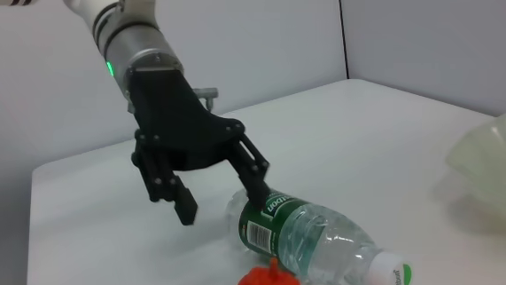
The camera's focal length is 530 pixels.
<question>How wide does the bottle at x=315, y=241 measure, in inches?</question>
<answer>2.3 inches.</answer>
